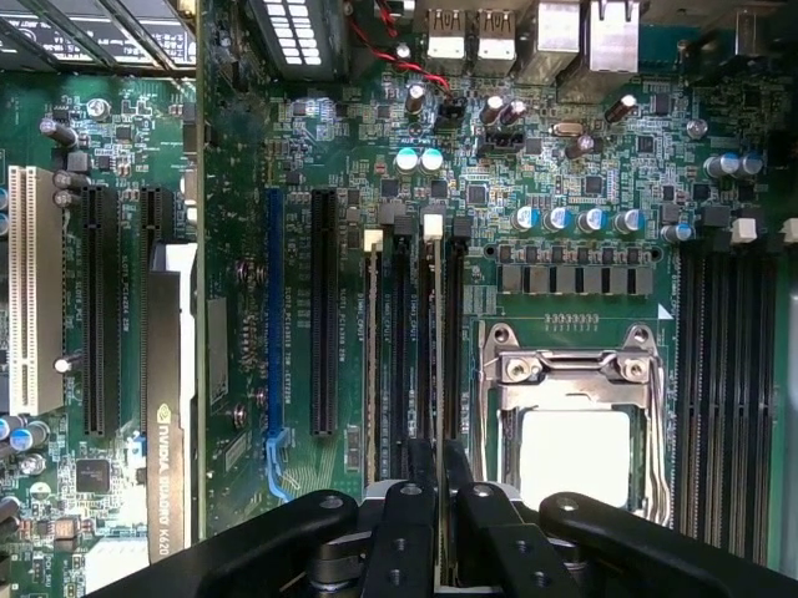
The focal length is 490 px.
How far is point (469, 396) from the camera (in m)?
0.189
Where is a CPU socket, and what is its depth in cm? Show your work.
Position in the image: (574, 436)
Opposite edges: (478, 422), (665, 424)
Size in pixels = √((665 - 478)² + (424 - 422)²) = 187 px
Physical size ≈ 7.5 cm
Distance from the camera = focal length × physical size / size in pixels = 490 × 7.5 / 187 = 19.7 cm
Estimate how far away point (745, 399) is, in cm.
19.5
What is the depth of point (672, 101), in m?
0.192
